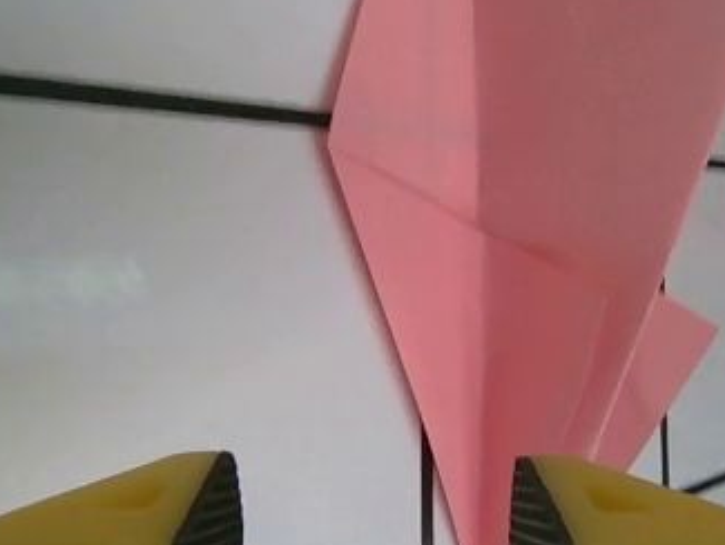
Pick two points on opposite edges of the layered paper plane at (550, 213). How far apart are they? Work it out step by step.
Real size ≈ 7.7 cm
Opposite edges: (332, 162), (671, 241)
Apparent size = √((671 - 332)² + (241 - 162)²) = 348 px
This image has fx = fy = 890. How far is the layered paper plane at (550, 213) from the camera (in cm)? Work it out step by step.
Distance from the camera = focal length · real size / apparent size = 890 · 7.7 / 348 = 19.7 cm
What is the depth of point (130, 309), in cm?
14.4
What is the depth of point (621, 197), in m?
0.20
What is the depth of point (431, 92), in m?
0.20
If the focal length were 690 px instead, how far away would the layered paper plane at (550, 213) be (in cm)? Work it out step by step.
Distance from the camera = focal length · real size / apparent size = 690 · 7.7 / 348 = 15.3 cm
